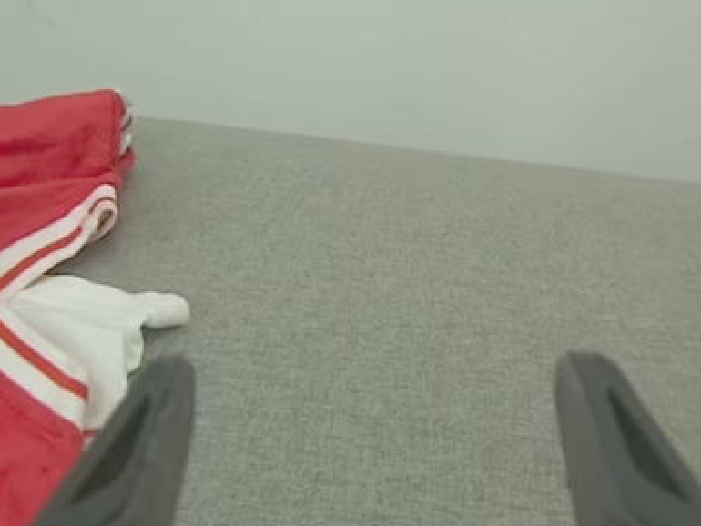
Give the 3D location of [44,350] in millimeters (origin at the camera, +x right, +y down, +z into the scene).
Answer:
(-86, 25, 249)

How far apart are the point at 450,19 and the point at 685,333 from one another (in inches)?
14.91

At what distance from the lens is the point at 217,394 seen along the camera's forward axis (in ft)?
0.920

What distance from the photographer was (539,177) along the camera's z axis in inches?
18.41

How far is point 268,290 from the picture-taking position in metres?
0.334

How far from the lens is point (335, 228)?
386 mm

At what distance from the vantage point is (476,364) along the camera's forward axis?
0.982ft

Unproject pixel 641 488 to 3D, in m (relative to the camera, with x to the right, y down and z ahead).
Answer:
(0.029, 0.022, 0.084)

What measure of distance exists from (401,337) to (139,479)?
228 mm

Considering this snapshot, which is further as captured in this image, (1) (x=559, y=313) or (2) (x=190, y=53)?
(2) (x=190, y=53)

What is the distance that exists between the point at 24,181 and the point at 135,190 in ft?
0.229

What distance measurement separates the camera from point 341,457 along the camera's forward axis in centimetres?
25.8

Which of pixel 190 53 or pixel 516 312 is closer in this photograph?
pixel 516 312

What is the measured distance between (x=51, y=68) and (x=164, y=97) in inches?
3.44

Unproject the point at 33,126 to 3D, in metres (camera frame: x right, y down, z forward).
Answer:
(-0.123, -0.053, 0.356)

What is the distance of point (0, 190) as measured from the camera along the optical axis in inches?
13.13

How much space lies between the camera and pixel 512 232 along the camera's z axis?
0.395 metres

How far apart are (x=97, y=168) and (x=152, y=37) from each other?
0.333 m

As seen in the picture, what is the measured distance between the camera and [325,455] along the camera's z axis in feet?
0.844

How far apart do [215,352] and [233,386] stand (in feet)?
0.064
